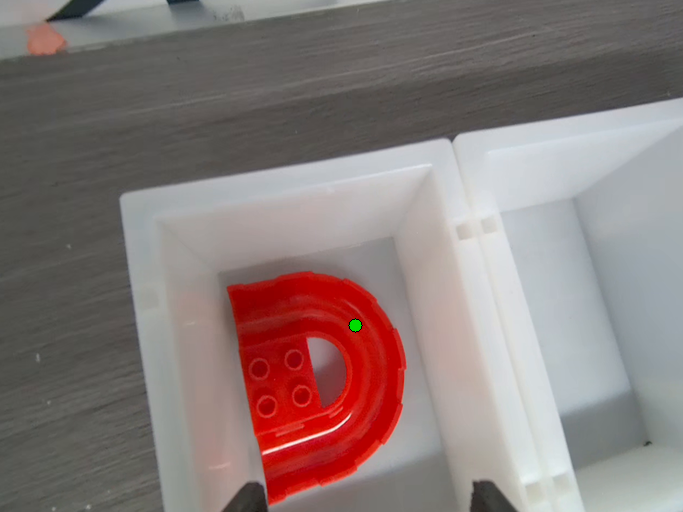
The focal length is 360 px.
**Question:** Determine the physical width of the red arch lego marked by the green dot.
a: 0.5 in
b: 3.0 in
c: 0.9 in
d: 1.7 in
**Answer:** b

